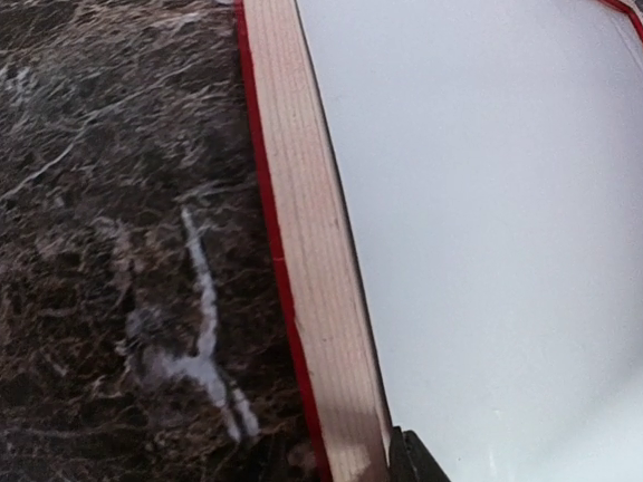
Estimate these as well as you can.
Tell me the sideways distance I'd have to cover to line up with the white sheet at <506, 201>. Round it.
From here, 0.06 m to the right.
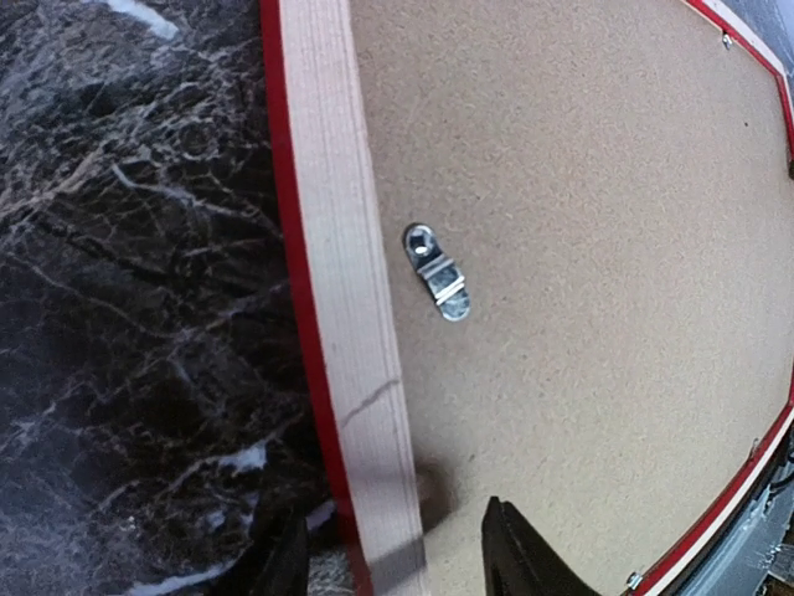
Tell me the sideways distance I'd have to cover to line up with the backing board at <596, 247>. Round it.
From here, 0.07 m to the right.
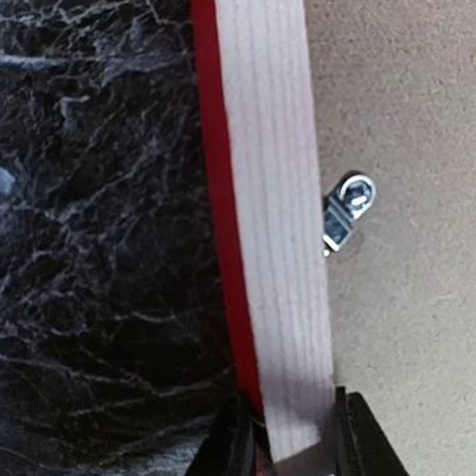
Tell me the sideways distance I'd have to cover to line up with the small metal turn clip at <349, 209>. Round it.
From here, 0.01 m to the right.
